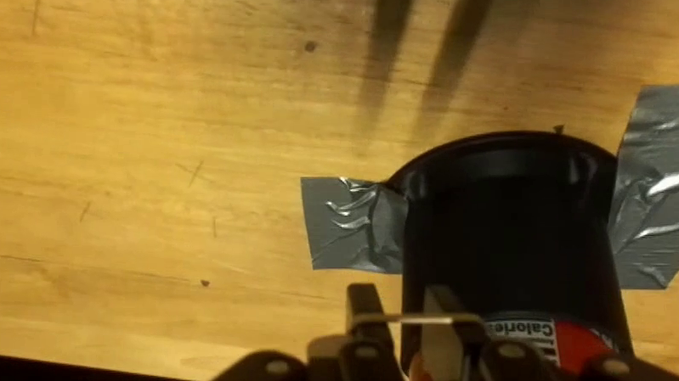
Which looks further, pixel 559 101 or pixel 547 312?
pixel 559 101

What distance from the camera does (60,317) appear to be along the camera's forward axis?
0.39m

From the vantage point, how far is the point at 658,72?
0.21 metres

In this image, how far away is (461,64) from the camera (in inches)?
8.45

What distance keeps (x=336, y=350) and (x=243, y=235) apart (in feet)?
0.56

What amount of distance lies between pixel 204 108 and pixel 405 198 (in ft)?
0.29

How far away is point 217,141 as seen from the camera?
0.25m

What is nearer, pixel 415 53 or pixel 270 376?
pixel 270 376

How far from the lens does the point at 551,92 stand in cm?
22.2

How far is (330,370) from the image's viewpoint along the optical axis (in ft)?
0.41

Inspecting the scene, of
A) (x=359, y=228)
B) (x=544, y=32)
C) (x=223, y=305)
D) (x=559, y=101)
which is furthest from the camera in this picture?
(x=223, y=305)

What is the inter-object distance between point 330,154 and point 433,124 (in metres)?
0.04

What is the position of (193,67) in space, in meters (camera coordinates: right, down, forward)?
(-0.052, -0.043, 0.220)

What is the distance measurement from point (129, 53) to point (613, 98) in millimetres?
167

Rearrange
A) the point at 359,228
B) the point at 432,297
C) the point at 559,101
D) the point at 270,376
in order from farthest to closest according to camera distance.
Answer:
the point at 359,228 > the point at 559,101 > the point at 432,297 > the point at 270,376

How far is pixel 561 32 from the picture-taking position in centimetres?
20.3

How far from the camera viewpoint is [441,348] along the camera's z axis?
147 mm

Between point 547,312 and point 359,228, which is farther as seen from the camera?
point 359,228

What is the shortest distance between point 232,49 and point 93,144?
83 millimetres

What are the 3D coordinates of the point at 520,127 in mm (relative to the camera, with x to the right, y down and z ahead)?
(65, -22, 235)

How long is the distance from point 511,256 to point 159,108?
0.14 metres

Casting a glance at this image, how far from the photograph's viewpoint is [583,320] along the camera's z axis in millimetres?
206

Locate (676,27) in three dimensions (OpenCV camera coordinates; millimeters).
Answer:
(100, -48, 200)
